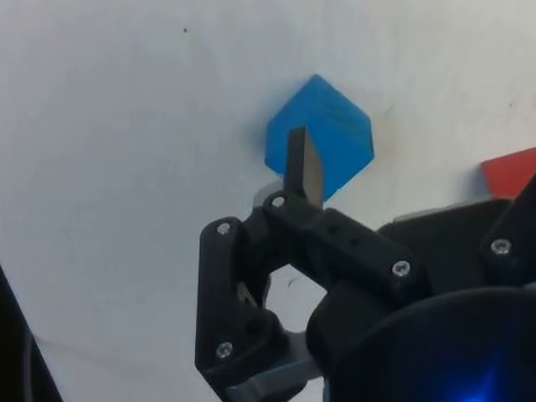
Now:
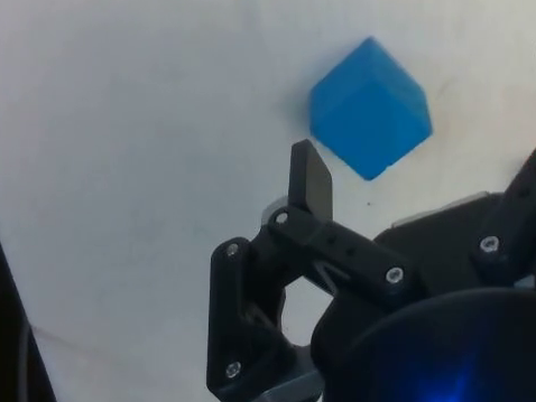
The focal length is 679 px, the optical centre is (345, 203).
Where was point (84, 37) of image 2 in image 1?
[61, 85]
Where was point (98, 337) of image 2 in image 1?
[93, 345]
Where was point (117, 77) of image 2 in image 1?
[93, 118]
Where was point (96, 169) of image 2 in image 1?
[81, 197]
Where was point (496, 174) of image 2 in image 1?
[441, 191]
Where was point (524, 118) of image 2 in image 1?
[460, 140]
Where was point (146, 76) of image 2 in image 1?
[118, 116]
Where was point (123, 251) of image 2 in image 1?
[110, 268]
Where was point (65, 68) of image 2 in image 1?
[46, 112]
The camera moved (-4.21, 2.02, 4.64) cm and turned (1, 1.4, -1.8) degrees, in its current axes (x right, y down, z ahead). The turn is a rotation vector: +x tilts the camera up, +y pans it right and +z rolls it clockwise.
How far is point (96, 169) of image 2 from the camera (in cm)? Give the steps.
Same point in image 1: (81, 197)
Lens distortion: small
Without the rotation = (81, 197) rotated by (-1, -1.4, 1.8) degrees = (62, 200)
Disparity in x = 62 - 96 = -34 px
Pixels from centre = 62 - 345 = -283 px
Depth = (focal length * move right - pixels from centre * move ahead) / disparity = (679 * (-4.21) - (-283) * 4.64) / (-34) = (-2858.59 - (-1313.12)) / (-34) = -1545.47 / (-34) = 45.5 cm
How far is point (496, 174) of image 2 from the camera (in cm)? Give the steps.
Same point in image 1: (441, 191)
Lens distortion: small
Without the rotation = (441, 191) rotated by (-1, -1.4, 1.8) degrees = (424, 206)
Disparity in x = 424 - 496 = -72 px
Pixels from centre = 424 - 345 = 79 px
Depth = (focal length * move right - pixels from centre * move ahead) / disparity = (679 * (-4.21) - 79 * 4.64) / (-72) = (-2858.59 - 366.56) / (-72) = -3225.15 / (-72) = 44.8 cm
